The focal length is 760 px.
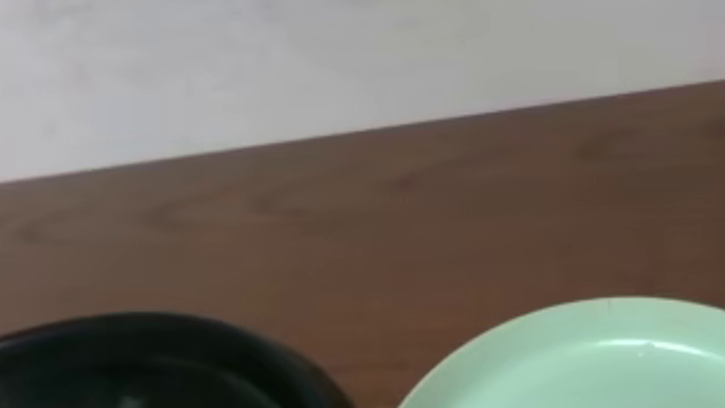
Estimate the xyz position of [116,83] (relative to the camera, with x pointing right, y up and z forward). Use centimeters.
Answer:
(-20.3, 10.1, 67.1)

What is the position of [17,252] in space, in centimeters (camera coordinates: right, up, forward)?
(-25.5, -3.6, 60.6)

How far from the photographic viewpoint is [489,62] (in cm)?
59.3

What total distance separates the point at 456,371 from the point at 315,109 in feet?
1.215

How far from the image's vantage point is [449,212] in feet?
1.626

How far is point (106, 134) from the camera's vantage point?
69.9 centimetres

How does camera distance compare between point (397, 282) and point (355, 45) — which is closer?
point (397, 282)

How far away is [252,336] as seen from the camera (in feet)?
1.318

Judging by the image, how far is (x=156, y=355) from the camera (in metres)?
0.424

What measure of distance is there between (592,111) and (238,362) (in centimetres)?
33.6

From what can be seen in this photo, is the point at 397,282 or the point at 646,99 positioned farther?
the point at 646,99

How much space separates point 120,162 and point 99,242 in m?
0.145

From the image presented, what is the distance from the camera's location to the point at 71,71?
26.49 inches

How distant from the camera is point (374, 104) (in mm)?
631

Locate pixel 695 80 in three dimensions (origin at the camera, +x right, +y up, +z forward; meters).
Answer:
(0.260, 0.096, 0.566)

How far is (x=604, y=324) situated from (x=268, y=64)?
1.306 feet

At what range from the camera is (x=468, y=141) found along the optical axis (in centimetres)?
57.8

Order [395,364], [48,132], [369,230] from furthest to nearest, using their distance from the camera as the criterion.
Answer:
[48,132] > [369,230] > [395,364]

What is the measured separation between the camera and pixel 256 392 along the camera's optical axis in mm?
377

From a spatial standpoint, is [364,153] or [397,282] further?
[364,153]

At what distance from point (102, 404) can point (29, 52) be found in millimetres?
378

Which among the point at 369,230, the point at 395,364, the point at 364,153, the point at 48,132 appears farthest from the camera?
the point at 48,132

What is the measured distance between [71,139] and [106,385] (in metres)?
0.351
